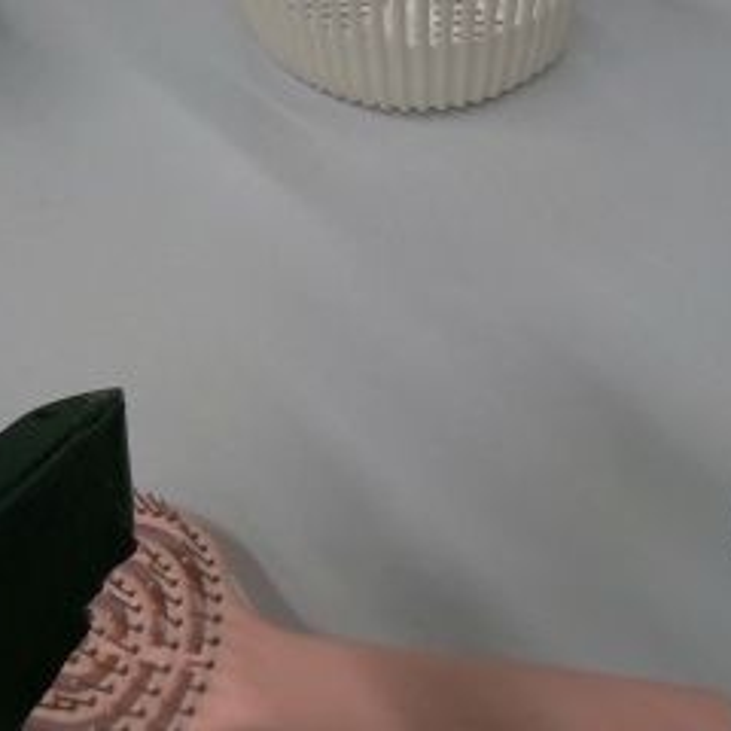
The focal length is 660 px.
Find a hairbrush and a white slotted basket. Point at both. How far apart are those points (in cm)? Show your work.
Hairbrush: pixel (181, 665), depth ≈ 14.8 cm
White slotted basket: pixel (397, 53), depth ≈ 23.3 cm
Difference across the image ≈ 18.5 cm
Depth difference = 23.3 - 14.8 = 8.5 cm
Distance = √(difference across the image² + depth difference²) = √(18.5² + 8.5²) = 20.4 cm
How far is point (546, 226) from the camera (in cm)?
22.3
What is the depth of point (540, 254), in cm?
21.7
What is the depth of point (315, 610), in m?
0.165
